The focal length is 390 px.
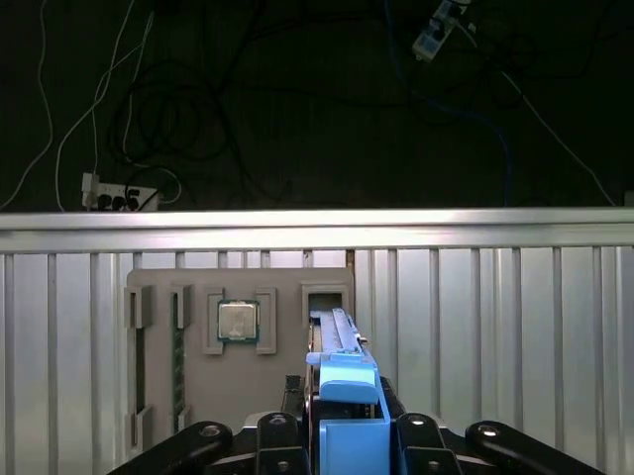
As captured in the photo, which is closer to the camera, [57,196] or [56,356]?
[56,356]

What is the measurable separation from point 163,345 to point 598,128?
1431 millimetres

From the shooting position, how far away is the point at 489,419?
372 millimetres

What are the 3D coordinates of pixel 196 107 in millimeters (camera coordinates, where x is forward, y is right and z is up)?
(1197, -369, 415)

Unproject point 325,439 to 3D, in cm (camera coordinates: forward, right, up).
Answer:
(11.4, 0.2, -5.8)

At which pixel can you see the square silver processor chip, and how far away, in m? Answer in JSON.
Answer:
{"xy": [238, 322], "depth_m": 0.347}

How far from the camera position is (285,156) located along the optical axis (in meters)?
1.202

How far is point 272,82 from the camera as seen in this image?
1.200 m

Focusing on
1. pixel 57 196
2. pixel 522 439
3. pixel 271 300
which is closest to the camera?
pixel 522 439

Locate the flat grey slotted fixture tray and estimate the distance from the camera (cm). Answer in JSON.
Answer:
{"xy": [238, 395], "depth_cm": 35.8}

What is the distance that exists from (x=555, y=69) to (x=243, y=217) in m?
1.297

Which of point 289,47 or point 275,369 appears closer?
point 275,369

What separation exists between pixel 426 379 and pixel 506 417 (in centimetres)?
8.7

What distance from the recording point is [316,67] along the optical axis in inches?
47.34

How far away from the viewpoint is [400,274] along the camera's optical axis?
14.62 inches

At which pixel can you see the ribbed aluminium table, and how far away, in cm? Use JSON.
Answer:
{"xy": [494, 346], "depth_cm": 37.3}

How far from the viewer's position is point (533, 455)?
0.314ft

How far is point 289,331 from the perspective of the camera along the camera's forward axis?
360 mm

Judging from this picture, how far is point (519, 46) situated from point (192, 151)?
42.25 inches

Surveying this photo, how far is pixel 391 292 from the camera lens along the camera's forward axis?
1.222 ft
